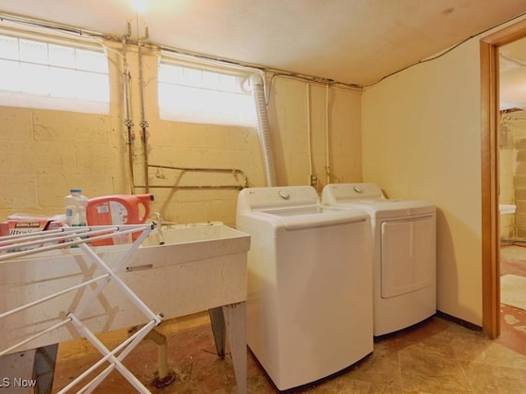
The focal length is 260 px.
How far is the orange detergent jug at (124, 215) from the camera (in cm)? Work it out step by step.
Opposite edges: (85, 216), (149, 216)
True size ≈ 29.5 cm
Size in pixels = 149 - 85 = 64 px
Depth = focal length · true size / size in pixels = 260 · 29.5 / 64 = 119.8 cm
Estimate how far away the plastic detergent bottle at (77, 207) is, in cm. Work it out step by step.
Opposite edges: (76, 188), (76, 226)
True size ≈ 16.5 cm
Size in pixels = 226 - 188 = 38 px
Depth = focal length · true size / size in pixels = 260 · 16.5 / 38 = 112.9 cm
